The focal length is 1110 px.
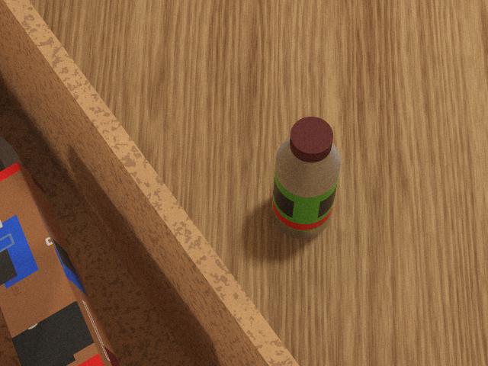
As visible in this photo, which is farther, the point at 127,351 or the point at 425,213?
the point at 425,213

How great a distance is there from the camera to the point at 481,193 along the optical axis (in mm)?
898

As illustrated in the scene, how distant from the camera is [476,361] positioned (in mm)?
834

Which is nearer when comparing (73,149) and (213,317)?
(213,317)

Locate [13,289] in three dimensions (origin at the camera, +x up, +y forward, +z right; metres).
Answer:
(-0.067, 0.699, -0.145)

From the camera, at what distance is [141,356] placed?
82.9cm

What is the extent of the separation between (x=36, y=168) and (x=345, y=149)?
0.253 m

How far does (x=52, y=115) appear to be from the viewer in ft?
2.561

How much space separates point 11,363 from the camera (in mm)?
825

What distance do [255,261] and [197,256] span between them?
0.791 ft

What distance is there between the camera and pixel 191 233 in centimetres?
63.7

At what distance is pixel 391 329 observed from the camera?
84.4 cm

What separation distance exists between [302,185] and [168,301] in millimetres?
127

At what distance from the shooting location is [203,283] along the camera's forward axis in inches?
25.02

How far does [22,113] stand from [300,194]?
0.811ft

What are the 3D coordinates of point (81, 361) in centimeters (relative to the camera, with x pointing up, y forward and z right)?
(-10.6, 66.0, -9.7)

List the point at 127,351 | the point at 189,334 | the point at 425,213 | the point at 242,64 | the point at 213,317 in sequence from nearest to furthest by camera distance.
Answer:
the point at 213,317 < the point at 189,334 < the point at 127,351 < the point at 425,213 < the point at 242,64

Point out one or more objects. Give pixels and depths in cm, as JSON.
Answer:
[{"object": "bottle", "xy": [306, 179], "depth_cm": 79.5}]
